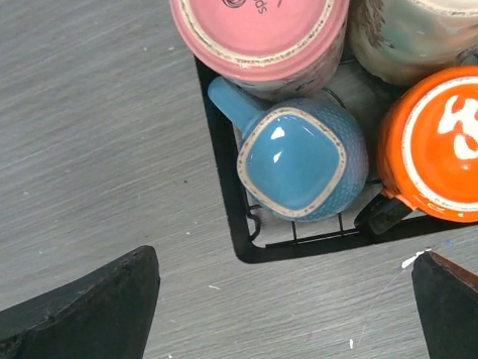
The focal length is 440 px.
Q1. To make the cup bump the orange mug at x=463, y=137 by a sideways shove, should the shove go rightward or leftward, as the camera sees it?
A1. rightward

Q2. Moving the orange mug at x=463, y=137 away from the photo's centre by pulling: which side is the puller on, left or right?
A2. right

